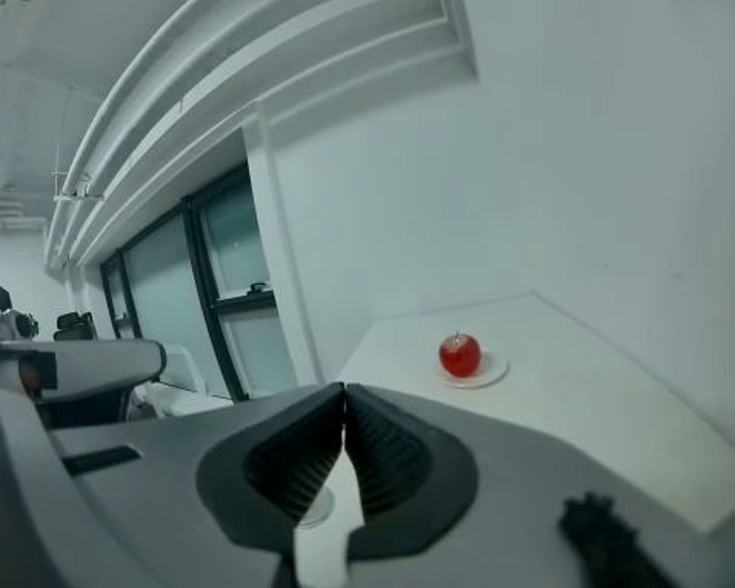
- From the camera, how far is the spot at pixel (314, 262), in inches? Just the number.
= 37.0
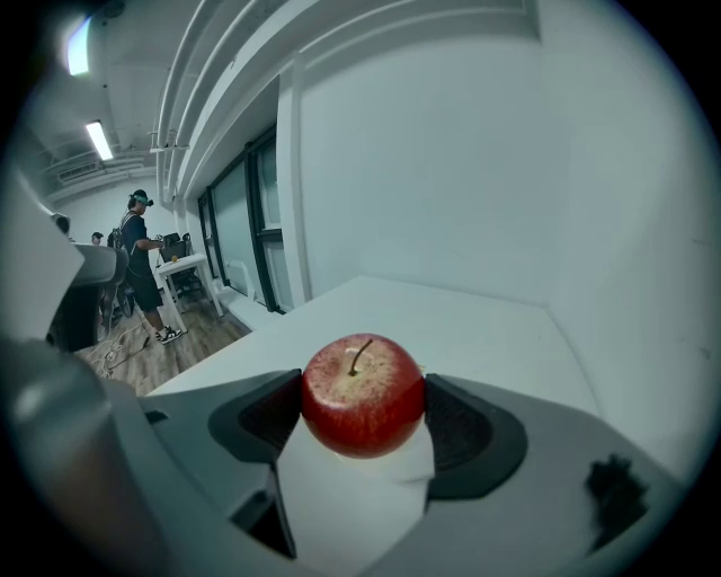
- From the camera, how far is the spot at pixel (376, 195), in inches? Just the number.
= 19.7
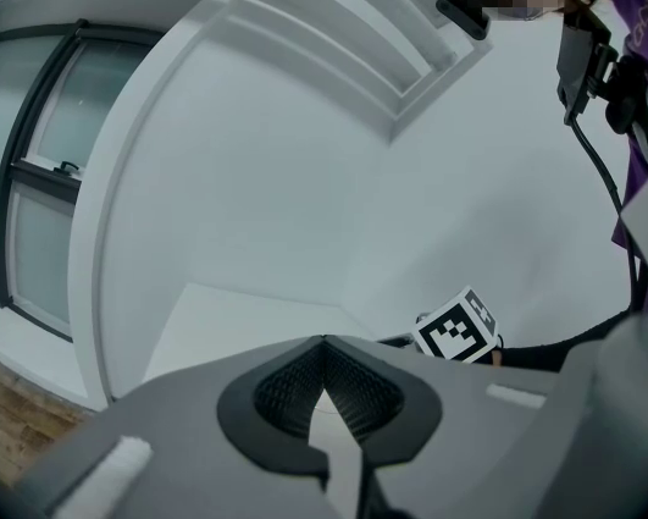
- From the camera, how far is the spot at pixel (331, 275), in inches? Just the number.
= 30.2
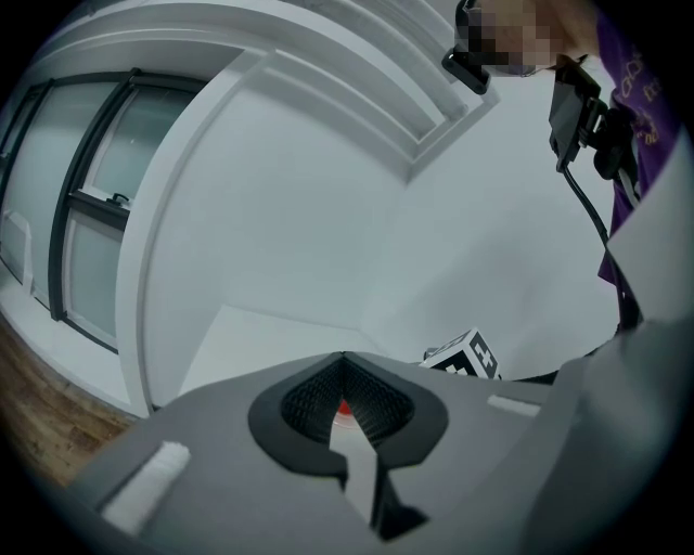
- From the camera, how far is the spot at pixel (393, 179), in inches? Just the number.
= 29.6
